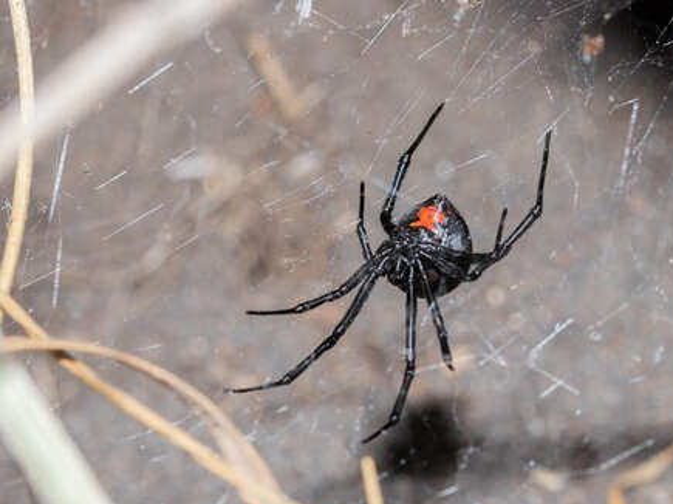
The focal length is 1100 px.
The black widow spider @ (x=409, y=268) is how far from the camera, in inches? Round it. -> 4 in
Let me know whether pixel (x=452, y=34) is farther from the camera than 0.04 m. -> Yep
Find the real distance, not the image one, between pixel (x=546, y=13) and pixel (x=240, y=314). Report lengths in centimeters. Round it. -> 4 cm
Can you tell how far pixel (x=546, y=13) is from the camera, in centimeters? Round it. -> 9 cm
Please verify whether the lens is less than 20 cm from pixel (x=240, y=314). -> Yep
